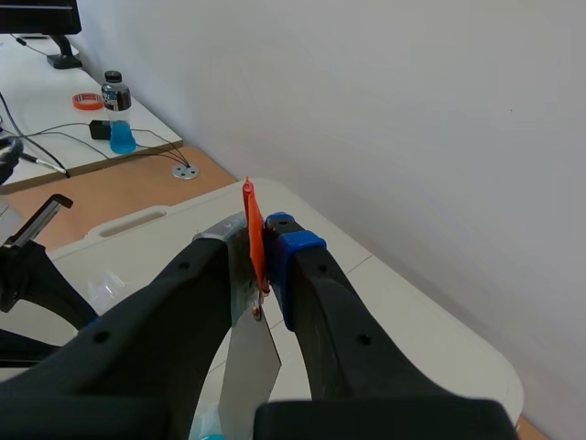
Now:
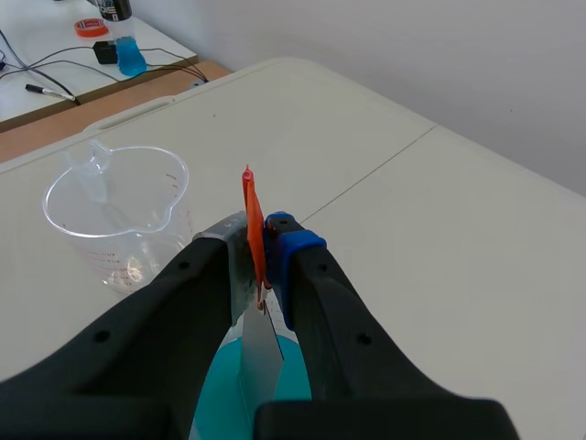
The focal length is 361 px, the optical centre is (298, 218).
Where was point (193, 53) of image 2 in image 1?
[179, 137]
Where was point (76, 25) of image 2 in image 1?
[74, 98]
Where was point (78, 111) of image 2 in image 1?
[67, 183]
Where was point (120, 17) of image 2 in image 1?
[120, 108]
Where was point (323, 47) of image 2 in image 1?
[292, 162]
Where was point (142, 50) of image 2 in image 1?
[133, 131]
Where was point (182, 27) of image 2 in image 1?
[172, 114]
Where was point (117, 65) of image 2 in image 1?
[109, 143]
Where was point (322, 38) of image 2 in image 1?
[292, 156]
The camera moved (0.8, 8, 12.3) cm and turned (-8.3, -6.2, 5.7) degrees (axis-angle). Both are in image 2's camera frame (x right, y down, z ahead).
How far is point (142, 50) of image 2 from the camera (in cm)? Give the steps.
Match in image 1: (133, 131)
Lens distortion: small
With the camera's turn undone = (133, 131) rotated by (8.3, 6.2, -5.7) degrees = (162, 94)
Shift in y = 94 − 50 = 44 px
Pixels from centre = 94 − 218 = -124 px
Depth = (focal length × move down − pixels from centre × move ahead) / shift = (361 × 8 − (-124) × 12.3) / 44 = (2888 − (-1525.2)) / 44 = 4413.2 / 44 = 100.3 cm
